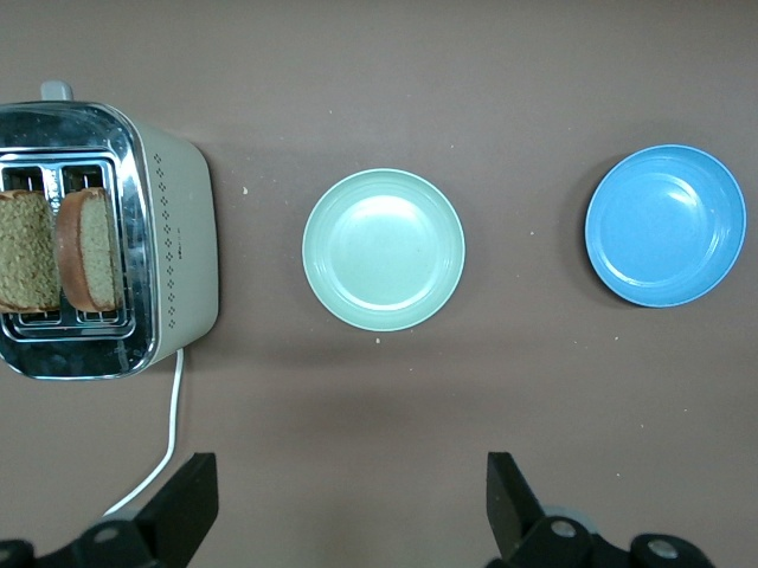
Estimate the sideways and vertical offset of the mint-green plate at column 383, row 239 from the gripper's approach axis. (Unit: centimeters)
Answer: right 1.0 cm and up 8.7 cm
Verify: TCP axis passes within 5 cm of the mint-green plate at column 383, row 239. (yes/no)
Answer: no
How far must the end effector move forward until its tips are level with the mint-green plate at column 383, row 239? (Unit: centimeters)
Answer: 42.1 cm
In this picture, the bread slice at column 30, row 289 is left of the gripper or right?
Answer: left
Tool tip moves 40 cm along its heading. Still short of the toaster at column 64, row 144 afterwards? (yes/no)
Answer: no
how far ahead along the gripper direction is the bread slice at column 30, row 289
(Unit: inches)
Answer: 9.4 in
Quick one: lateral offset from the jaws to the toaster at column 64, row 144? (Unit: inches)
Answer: left 10.3 in
